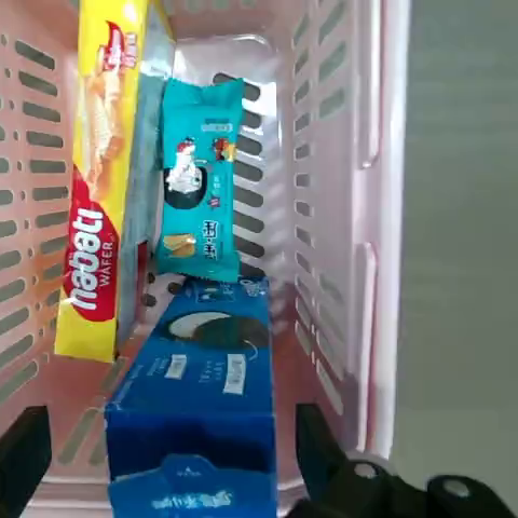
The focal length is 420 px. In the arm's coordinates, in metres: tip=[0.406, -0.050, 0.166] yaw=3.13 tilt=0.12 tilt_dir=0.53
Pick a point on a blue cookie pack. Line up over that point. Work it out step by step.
Blue cookie pack: at (199, 400)
Where the gripper would land: (177, 407)
Gap right in the picture: about 0.009 m
Gap up in the picture: about 0.008 m
Picture right, in the arm's axes = (cos(yaw), sin(yaw)) = (cos(3.13), sin(3.13)) = (-1.000, 0.012)
Picture up, in the arm's axes = (-sin(yaw), cos(yaw)) = (-0.012, -1.000)
Move = gap right * picture right + gap up * picture up = 0.009 * (-1.000, 0.012) + 0.008 * (-0.012, -1.000) = (-0.009, -0.008) m
Target = tip + move = (0.406, -0.050) + (-0.009, -0.008) = (0.397, -0.058) m
Length of the move = sqrt((-0.009)^2 + (-0.008)^2) = 0.012 m
Lined up to begin with (within 0.02 m)? 0.012 < 0.02, so yes
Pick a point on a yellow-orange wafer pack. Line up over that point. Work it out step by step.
Yellow-orange wafer pack: at (103, 216)
Where the gripper would land: (177, 407)
Gap right in the picture: about -0.047 m
Gap up in the picture: about 0.066 m
Picture right, in the arm's axes = (cos(yaw), sin(yaw)) = (cos(3.13), sin(3.13)) = (-1.000, 0.012)
Picture up, in the arm's axes = (-sin(yaw), cos(yaw)) = (-0.012, -1.000)
Move = gap right * picture right + gap up * picture up = -0.047 * (-1.000, 0.012) + 0.066 * (-0.012, -1.000) = (0.046, -0.067) m
Target = tip + move = (0.406, -0.050) + (0.046, -0.067) = (0.452, -0.117) m
Length of the move = sqrt(0.046^2 + (-0.067)^2) = 0.081 m
Lined up to begin with (within 0.02 m)? 0.081 >= 0.02, so no
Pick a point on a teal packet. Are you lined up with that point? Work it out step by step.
Teal packet: at (199, 194)
Where the gripper would land: (177, 407)
Gap right in the picture: about -0.005 m (measured parallel to the ground, though from here the point appears right of the landing spot)
Gap up in the picture: about 0.076 m
Picture right, in the arm's axes = (cos(yaw), sin(yaw)) = (cos(3.13), sin(3.13)) = (-1.000, 0.012)
Picture up, in the arm's axes = (-sin(yaw), cos(yaw)) = (-0.012, -1.000)
Move = gap right * picture right + gap up * picture up = -0.005 * (-1.000, 0.012) + 0.076 * (-0.012, -1.000) = (0.004, -0.076) m
Target = tip + move = (0.406, -0.050) + (0.004, -0.076) = (0.410, -0.126) m
Length of the move = sqrt(0.004^2 + (-0.076)^2) = 0.076 m
Lined up (within 0.02 m)? 0.076 >= 0.02, so no
